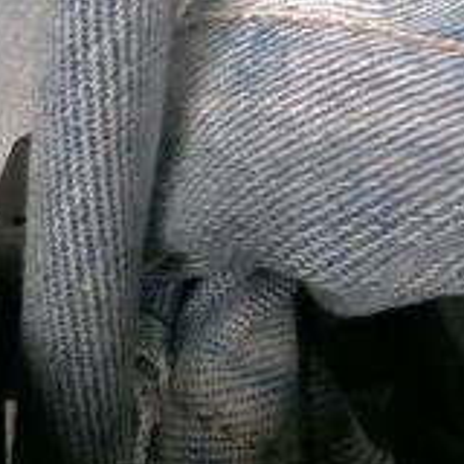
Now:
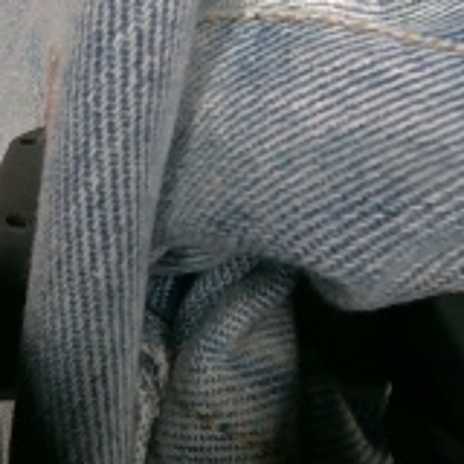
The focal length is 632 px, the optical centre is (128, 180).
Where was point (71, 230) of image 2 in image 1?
moved
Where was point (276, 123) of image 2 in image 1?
moved
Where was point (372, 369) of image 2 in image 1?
on the gripper
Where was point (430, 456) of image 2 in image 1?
on the gripper
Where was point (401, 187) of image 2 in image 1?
moved
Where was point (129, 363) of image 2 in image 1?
moved
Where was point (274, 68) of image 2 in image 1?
moved
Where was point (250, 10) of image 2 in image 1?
moved
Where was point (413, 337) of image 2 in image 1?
on the gripper
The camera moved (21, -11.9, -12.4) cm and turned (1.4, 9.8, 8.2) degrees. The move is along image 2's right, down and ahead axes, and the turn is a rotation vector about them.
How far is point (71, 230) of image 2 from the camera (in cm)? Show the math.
Match in image 1: it moved, so can't triangulate
Depth by eye ≈ 6.5 cm
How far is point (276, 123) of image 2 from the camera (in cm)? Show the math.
Match in image 1: it moved, so can't triangulate
Depth by eye ≈ 6.5 cm
